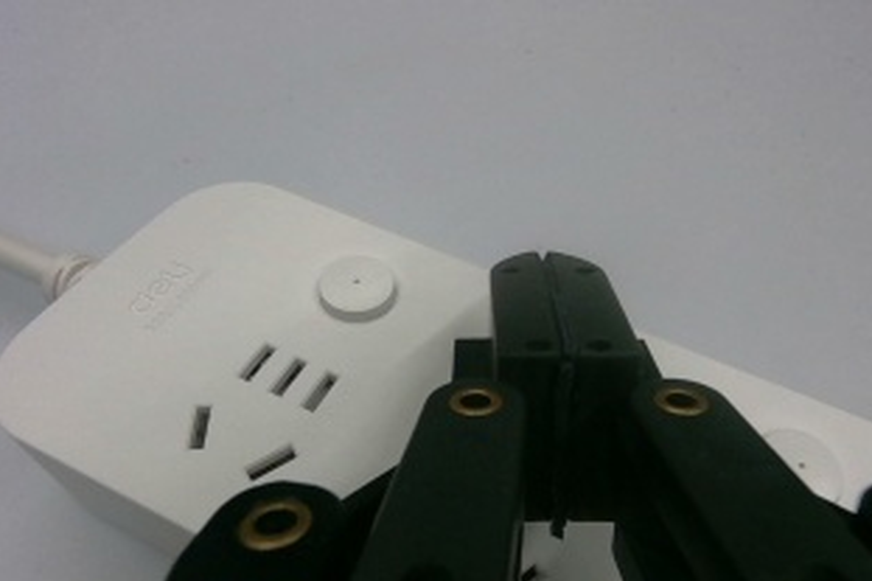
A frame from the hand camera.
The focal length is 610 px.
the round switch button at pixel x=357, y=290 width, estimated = 1.4 cm
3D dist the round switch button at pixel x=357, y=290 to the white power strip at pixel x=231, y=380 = 2.7 cm
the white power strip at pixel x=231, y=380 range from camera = 10.2 cm
